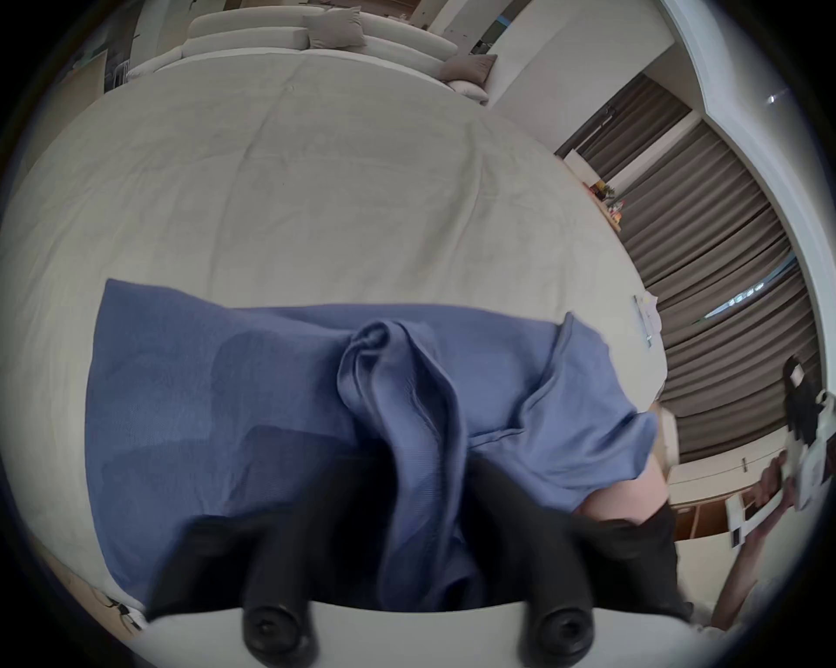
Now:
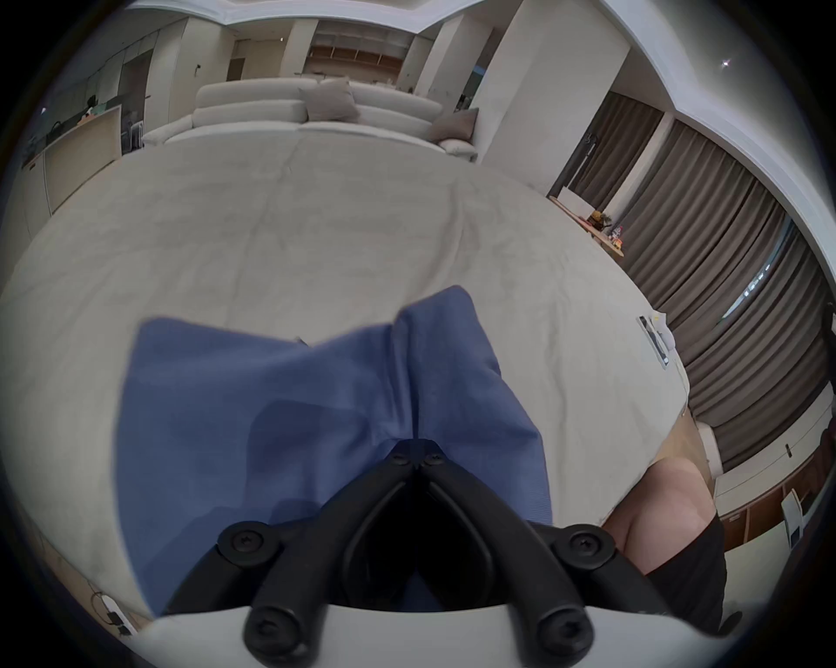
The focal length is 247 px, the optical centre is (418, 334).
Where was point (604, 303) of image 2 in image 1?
[605, 275]
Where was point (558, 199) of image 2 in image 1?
[565, 160]
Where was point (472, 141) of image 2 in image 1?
[484, 86]
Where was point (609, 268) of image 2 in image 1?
[611, 240]
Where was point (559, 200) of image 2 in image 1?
[566, 161]
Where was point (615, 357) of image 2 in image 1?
[611, 330]
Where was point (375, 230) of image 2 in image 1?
[390, 158]
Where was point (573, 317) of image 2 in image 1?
[579, 283]
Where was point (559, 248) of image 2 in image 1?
[568, 210]
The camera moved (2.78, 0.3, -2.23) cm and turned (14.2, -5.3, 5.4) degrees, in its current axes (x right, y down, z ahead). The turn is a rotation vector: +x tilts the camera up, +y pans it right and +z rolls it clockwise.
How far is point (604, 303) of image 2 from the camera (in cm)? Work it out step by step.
Same point in image 1: (605, 275)
Lens distortion: too large to triangulate
Depth by eye ≈ 39.8 cm
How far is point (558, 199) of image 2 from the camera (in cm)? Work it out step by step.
Same point in image 1: (565, 160)
Lens distortion: too large to triangulate
Depth by eye ≈ 163.1 cm
